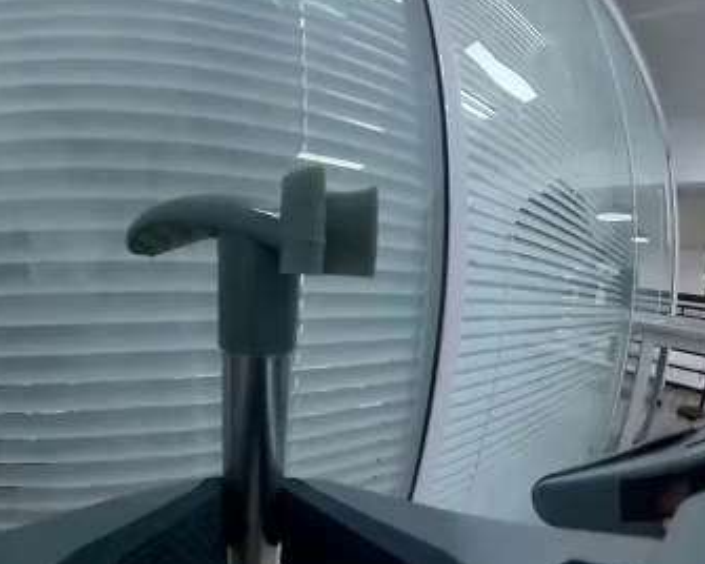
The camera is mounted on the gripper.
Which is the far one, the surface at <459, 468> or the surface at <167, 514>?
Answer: surface at <459, 468>
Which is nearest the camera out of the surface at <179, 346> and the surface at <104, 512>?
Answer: surface at <104, 512>
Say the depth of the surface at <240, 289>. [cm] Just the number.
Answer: 8.9
